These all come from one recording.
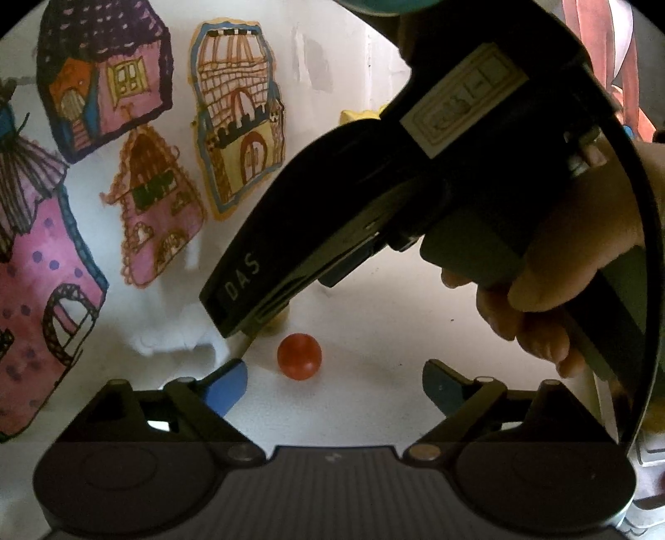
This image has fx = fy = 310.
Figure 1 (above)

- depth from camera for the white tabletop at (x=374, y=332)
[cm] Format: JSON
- {"result_cm": 19.3}
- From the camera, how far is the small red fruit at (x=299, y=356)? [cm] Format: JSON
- {"result_cm": 15.7}
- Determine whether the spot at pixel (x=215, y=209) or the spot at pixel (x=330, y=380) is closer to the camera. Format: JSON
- {"result": "spot at pixel (x=215, y=209)"}
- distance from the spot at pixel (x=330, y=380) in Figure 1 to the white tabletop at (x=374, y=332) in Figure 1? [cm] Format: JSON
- {"result_cm": 4.5}
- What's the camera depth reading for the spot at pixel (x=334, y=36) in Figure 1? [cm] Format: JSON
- {"result_cm": 23.4}
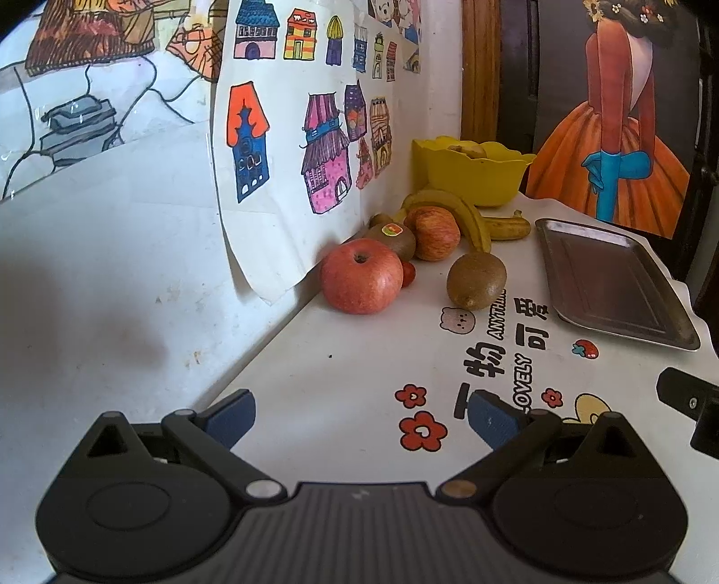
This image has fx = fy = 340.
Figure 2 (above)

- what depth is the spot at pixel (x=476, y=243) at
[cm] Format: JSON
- {"result_cm": 38.2}
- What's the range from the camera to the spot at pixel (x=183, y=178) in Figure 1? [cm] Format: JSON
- {"result_cm": 11.0}
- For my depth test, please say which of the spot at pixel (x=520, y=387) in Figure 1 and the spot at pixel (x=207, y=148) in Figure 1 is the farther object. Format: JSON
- {"result": "spot at pixel (x=520, y=387) in Figure 1"}
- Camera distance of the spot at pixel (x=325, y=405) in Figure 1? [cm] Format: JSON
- {"result_cm": 15.3}
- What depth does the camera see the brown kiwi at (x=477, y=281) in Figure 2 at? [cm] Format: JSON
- {"result_cm": 28.6}
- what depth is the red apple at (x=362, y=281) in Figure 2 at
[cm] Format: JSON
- {"result_cm": 27.1}
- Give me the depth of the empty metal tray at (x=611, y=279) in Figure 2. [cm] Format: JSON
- {"result_cm": 35.1}
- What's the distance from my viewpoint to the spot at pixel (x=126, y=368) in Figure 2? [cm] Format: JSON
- {"result_cm": 14.9}
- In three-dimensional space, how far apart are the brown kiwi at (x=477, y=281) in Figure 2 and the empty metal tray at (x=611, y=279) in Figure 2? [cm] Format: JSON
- {"result_cm": 24.0}
